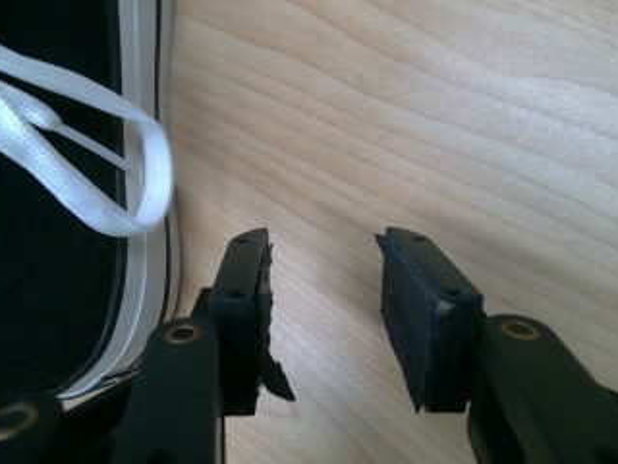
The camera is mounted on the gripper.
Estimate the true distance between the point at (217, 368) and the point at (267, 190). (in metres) roughly 0.086 m
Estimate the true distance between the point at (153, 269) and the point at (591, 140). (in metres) roughly 0.129 m
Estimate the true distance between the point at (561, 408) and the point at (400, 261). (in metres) roughly 0.037 m
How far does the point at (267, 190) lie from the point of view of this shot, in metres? It's roughly 0.140 m from the lens.
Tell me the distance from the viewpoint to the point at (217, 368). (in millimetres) It's 60 mm away.
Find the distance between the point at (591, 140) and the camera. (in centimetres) That's 11.6 cm.
